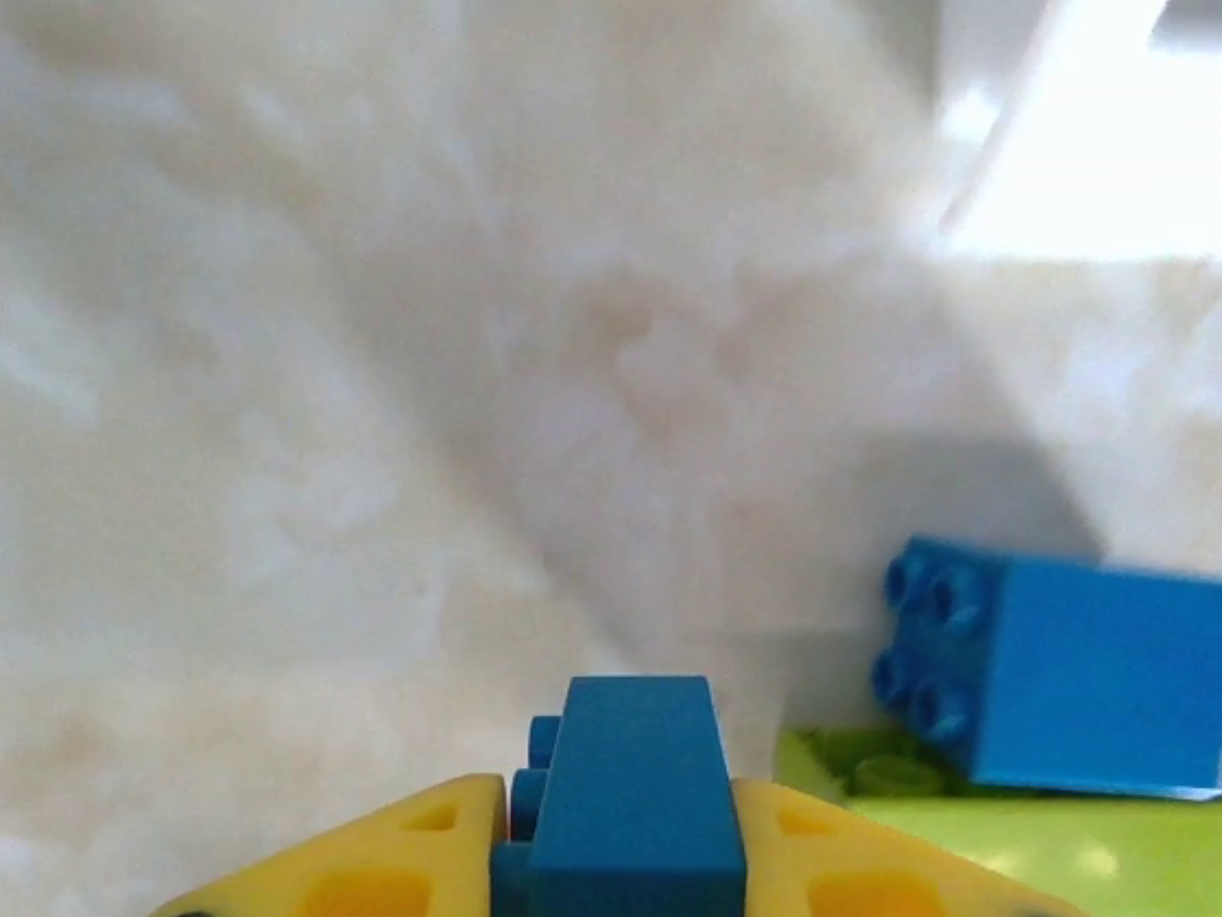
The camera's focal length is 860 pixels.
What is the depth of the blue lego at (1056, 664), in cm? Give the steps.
Actual size ≈ 3.2 cm
Opposite edges: (1039, 786), (1071, 561)
Size in the image = √((1071 - 1039)² + (786 - 561)²) = 227 px
Depth = focal length · actual size / size in the image = 860 · 3.2 / 227 = 12.1 cm
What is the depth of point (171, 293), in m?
0.136
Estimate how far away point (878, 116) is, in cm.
14.3
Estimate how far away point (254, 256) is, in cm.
13.6
